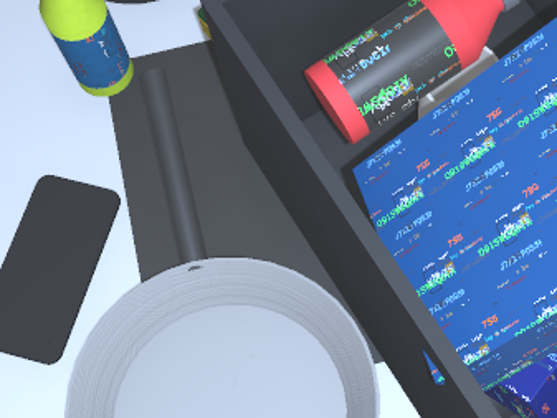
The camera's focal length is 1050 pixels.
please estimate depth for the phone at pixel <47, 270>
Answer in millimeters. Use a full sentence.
The camera depth at the phone at pixel <47, 270> is 897 millimeters.
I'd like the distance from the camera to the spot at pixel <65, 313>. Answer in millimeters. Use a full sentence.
The estimated depth of the spot at pixel <65, 313> from the camera is 880 millimeters.
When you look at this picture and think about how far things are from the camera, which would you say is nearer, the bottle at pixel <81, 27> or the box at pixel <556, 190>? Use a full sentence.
When the bottle at pixel <81, 27> and the box at pixel <556, 190> are compared by distance to the camera, the closer is the box.
